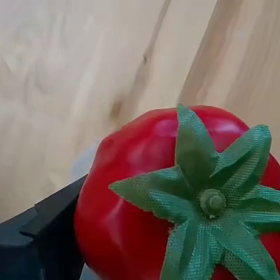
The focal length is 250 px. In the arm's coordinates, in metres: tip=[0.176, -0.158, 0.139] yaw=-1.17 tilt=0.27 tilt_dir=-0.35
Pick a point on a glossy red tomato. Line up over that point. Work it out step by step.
Glossy red tomato: pixel (184, 195)
Where the gripper would land: (170, 186)
Offset right in the picture ~ -0.009 m (measured parallel to the ground, though from here the point appears right of the landing spot)
Offset up in the picture ~ 0.012 m (measured parallel to the ground, though from here the point appears below the landing spot)
Picture right, in the arm's axes = (cos(yaw), sin(yaw)) = (cos(-1.17), sin(-1.17)) = (0.390, -0.921)
Picture up, in the arm's axes = (-sin(yaw), cos(yaw)) = (0.921, 0.390)
Move = offset right * picture right + offset up * picture up = -0.009 * (0.390, -0.921) + 0.012 * (0.921, 0.390) = (0.008, 0.013) m
New position = tip + move = (0.176, -0.158) + (0.008, 0.013) = (0.184, -0.145) m
Length of the move = sqrt(0.008**2 + 0.013**2) = 0.015 m
Lined up to begin with (within 0.02 m)? 0.015 < 0.02, so yes
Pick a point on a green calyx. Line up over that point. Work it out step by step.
Green calyx: pixel (211, 201)
Where the gripper would land: (170, 186)
Offset right in the picture ~ -0.002 m
Offset up in the picture ~ 0.011 m (measured parallel to the ground, though from here the point appears below the landing spot)
Picture right, in the arm's axes = (cos(yaw), sin(yaw)) = (cos(-1.17), sin(-1.17)) = (0.390, -0.921)
Picture up, in the arm's axes = (-sin(yaw), cos(yaw)) = (0.921, 0.390)
Move = offset right * picture right + offset up * picture up = -0.002 * (0.390, -0.921) + 0.011 * (0.921, 0.390) = (0.009, 0.006) m
New position = tip + move = (0.176, -0.158) + (0.009, 0.006) = (0.185, -0.152) m
Length of the move = sqrt(0.009**2 + 0.006**2) = 0.011 m
Lined up to begin with (within 0.02 m)? 0.011 < 0.02, so yes
